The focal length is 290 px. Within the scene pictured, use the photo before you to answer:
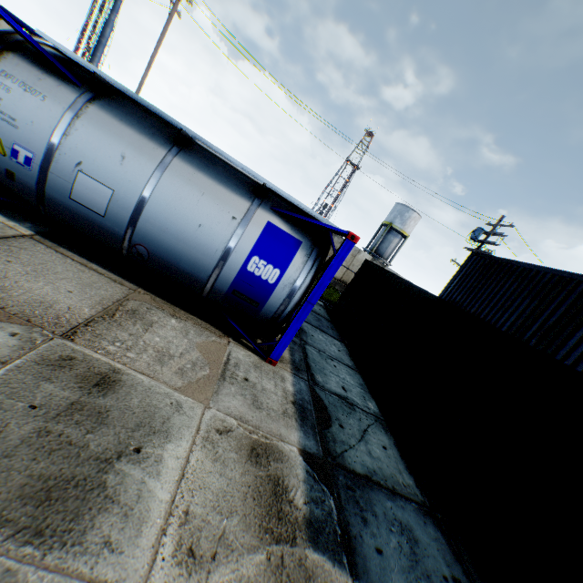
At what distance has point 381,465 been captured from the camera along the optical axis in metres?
4.91

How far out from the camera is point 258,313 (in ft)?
18.9

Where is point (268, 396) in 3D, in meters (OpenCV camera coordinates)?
(-0.39, 1.75, 4.84)

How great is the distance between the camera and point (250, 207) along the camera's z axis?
5.27 m

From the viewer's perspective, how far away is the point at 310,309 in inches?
221

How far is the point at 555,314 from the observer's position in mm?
9148

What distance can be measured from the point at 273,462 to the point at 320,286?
300cm

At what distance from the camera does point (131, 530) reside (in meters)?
2.24

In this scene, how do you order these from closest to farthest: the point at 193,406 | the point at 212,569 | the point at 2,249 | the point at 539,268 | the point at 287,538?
the point at 212,569 < the point at 287,538 < the point at 193,406 < the point at 2,249 < the point at 539,268

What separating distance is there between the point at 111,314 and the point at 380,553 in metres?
4.72

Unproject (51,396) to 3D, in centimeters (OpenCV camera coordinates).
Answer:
(-231, 101, 281)

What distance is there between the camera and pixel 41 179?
4.81 meters

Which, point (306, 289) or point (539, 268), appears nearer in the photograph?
point (306, 289)

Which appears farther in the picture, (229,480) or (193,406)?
(193,406)

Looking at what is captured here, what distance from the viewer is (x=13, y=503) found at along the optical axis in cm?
201

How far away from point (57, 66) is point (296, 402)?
22.0ft

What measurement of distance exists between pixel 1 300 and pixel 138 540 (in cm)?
320

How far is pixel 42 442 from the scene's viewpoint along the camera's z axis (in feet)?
7.97

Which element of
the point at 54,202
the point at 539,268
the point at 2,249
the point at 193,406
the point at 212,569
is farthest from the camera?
the point at 539,268

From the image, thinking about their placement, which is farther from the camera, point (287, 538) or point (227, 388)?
point (227, 388)

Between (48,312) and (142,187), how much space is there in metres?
2.41

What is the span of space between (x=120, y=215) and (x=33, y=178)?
1.45m

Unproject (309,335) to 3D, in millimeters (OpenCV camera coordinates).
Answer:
(544, 1353, 8930)
